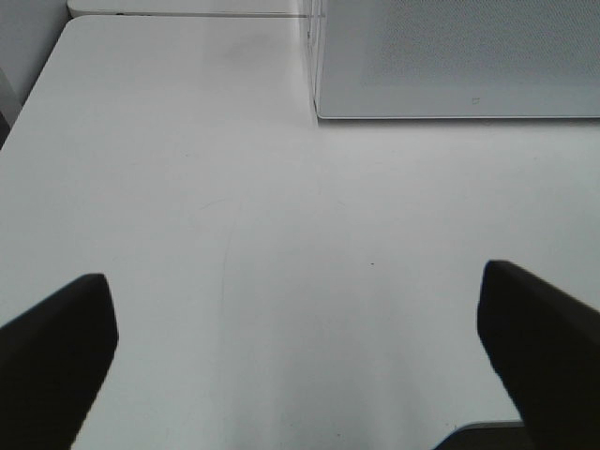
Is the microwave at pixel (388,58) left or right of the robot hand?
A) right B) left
A
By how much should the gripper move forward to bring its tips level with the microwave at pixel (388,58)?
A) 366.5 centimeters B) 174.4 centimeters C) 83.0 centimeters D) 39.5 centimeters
D
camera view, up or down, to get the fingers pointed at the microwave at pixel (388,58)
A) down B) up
B
